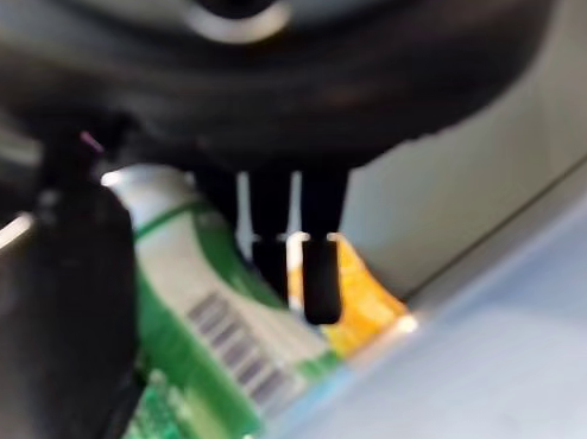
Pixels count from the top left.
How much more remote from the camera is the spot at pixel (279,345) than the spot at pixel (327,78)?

3.0 centimetres

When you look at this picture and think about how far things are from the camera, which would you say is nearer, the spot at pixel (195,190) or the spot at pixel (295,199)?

the spot at pixel (195,190)

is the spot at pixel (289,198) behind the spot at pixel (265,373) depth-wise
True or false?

true

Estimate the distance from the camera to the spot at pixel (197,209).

9.1 centimetres

